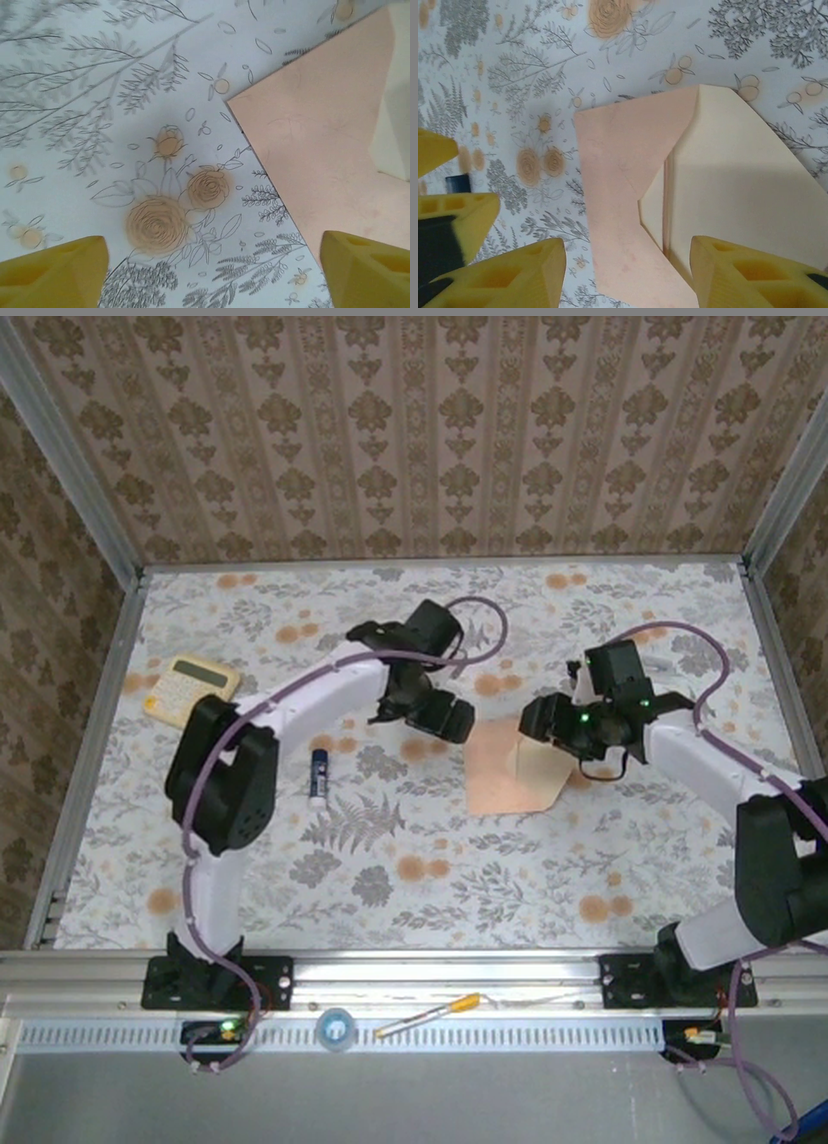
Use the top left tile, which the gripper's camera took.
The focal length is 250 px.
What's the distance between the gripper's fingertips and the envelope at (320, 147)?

Roughly 4.3 in.

